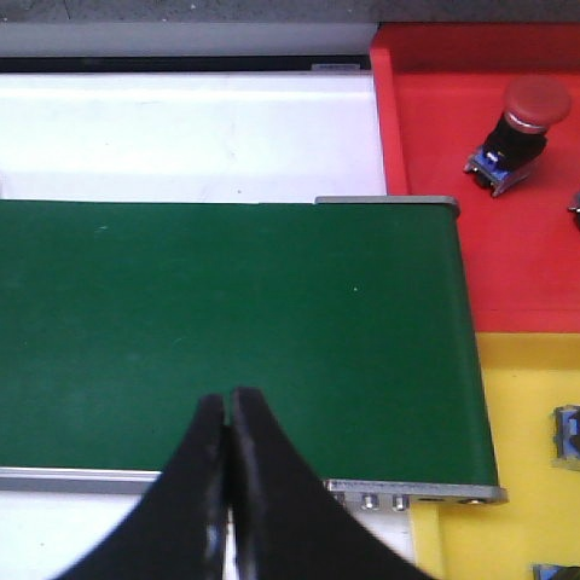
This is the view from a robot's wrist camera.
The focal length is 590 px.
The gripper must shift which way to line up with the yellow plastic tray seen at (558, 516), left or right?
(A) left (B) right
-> (B)
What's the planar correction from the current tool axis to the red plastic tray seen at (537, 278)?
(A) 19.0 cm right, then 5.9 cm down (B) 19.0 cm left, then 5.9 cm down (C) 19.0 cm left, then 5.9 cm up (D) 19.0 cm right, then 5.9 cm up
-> (A)
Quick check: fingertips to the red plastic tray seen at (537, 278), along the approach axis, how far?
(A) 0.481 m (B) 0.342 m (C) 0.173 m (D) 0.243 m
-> (D)
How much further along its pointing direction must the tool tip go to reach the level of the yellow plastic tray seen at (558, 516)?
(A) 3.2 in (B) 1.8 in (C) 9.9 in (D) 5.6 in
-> (D)
